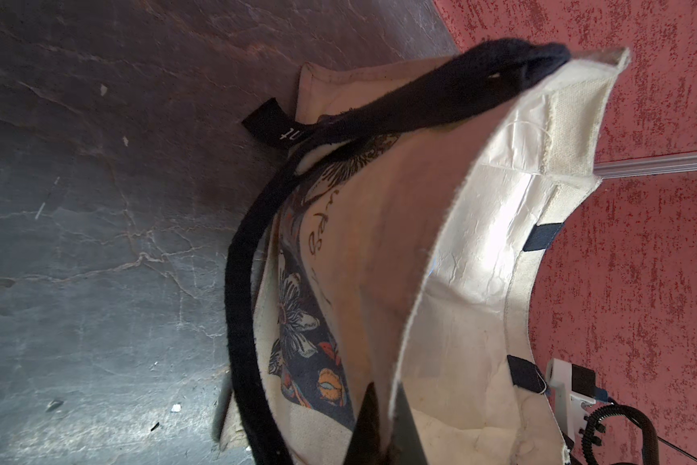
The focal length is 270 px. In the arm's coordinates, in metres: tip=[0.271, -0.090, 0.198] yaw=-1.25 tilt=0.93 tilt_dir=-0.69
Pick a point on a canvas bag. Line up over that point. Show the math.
Canvas bag: at (455, 283)
Spot straight below the gripper: (210, 303)
Error right in the image ≈ 0.253 m
Error up in the image ≈ -0.010 m (as if seen from straight overhead; perspective puts the point's pixel above the landing spot)
Image right, in the arm's axes = (cos(yaw), sin(yaw)) = (cos(-1.25), sin(-1.25)) = (0.315, -0.949)
Image up, in the arm's axes = (-sin(yaw), cos(yaw)) = (0.949, 0.315)
Move = error right × image right + error up × image up = 0.253 × (0.315, -0.949) + (-0.010) × (0.949, 0.315) = (0.070, -0.243) m
New position = tip + move = (0.271, -0.090) + (0.070, -0.243) = (0.341, -0.333) m
Distance to move = √(0.070² + (-0.243)²) = 0.253 m
Already lined up (within 0.02 m)? 0.253 ≥ 0.02, so no
